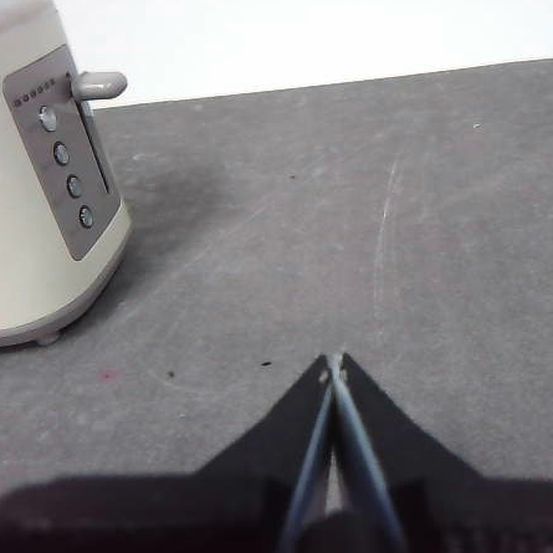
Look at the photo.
The boxy cream toaster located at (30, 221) lies to the gripper's left.
Along the tool axis, the boxy cream toaster sits beyond the tool tip by seven inches.
